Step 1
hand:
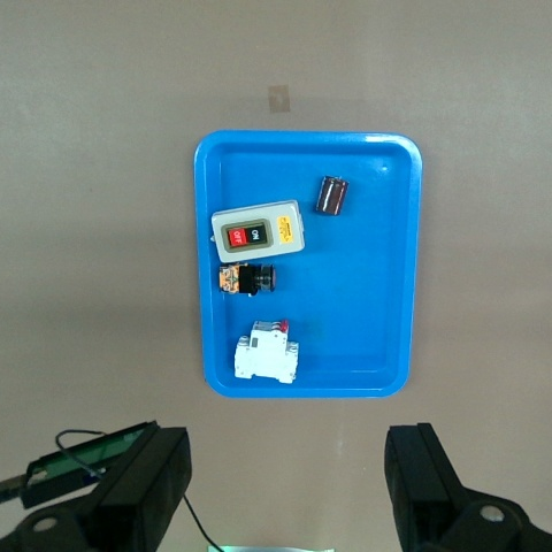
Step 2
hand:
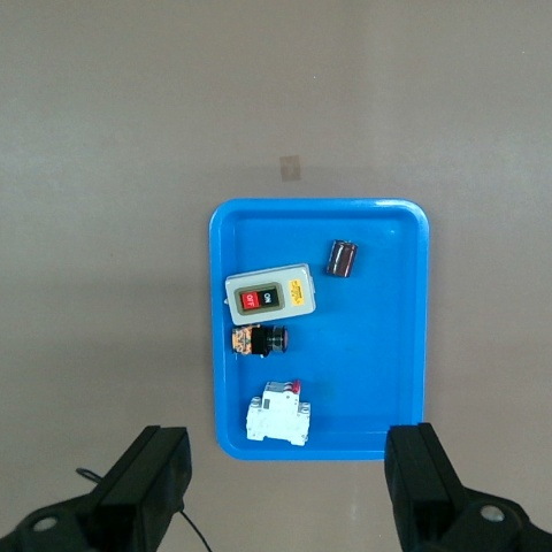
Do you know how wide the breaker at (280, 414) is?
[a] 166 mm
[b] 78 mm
[b] 78 mm
